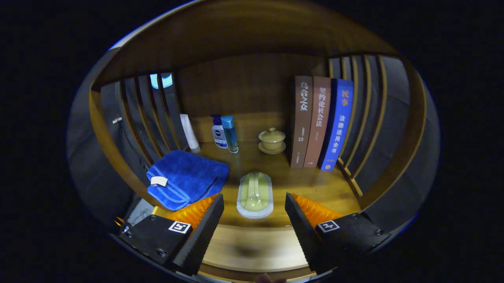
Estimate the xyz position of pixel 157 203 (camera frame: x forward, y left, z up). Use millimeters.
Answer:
(227, 253, -168)

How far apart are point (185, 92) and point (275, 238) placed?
0.545 metres

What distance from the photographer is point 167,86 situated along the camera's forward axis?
314mm

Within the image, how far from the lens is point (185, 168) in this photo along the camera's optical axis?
272mm

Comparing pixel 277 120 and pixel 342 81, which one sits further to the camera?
pixel 277 120

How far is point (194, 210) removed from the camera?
9.5 centimetres

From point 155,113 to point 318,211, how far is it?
42.7 centimetres

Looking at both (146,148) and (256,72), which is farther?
(256,72)

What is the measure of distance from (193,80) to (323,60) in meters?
0.441

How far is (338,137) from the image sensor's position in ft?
0.814

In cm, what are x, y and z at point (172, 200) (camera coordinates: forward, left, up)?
(21.2, 17.9, -13.2)

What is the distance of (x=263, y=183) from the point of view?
249mm

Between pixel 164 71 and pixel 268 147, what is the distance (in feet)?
1.494

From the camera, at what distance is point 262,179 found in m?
0.256

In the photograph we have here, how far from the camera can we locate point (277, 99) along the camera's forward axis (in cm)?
38.1

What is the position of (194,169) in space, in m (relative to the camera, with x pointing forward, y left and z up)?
(0.272, 0.140, -0.061)

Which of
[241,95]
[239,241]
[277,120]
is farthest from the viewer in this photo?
[277,120]

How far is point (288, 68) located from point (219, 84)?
22.4cm

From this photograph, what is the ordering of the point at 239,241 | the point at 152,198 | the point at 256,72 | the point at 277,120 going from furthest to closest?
the point at 277,120, the point at 256,72, the point at 152,198, the point at 239,241

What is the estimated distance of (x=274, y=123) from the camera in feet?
1.416

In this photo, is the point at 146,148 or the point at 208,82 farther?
the point at 208,82

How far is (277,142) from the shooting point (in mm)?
370

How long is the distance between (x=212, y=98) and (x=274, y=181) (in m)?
0.355
